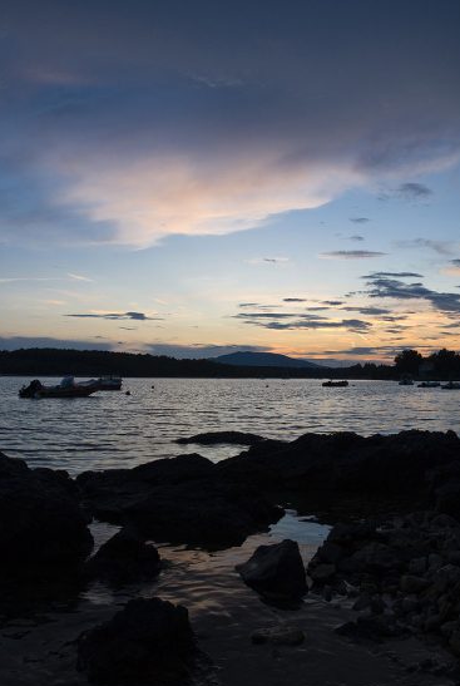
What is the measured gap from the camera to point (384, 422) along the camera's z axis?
53.9 metres

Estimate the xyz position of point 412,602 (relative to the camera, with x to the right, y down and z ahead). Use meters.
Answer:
(2.80, 3.98, 9.11)

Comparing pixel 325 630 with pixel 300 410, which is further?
pixel 300 410

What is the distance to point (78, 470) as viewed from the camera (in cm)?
2512

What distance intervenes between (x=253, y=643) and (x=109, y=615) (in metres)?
2.34

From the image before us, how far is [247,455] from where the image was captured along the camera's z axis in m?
24.8

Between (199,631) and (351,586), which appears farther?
(351,586)

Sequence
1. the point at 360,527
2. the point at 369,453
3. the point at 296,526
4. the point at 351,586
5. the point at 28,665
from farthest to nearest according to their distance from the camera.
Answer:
1. the point at 369,453
2. the point at 296,526
3. the point at 360,527
4. the point at 351,586
5. the point at 28,665

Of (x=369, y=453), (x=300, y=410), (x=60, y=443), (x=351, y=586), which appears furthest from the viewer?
(x=300, y=410)

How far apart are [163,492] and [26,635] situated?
7902 mm

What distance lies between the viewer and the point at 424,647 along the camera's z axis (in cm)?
784

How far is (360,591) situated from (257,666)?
326 cm

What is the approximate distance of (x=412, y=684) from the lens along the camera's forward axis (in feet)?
22.6

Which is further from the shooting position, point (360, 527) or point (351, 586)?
point (360, 527)

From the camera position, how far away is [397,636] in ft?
26.9

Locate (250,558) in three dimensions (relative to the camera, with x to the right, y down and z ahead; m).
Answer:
(0.39, 4.26, 11.74)

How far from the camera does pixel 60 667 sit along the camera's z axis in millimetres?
7286

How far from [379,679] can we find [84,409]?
6649 cm

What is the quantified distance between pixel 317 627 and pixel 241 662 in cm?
156

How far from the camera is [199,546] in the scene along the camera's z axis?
44.2ft

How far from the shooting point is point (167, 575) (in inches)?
438

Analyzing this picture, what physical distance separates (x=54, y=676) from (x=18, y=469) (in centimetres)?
782

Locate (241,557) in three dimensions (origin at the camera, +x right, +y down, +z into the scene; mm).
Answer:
(236, 4524, 12532)
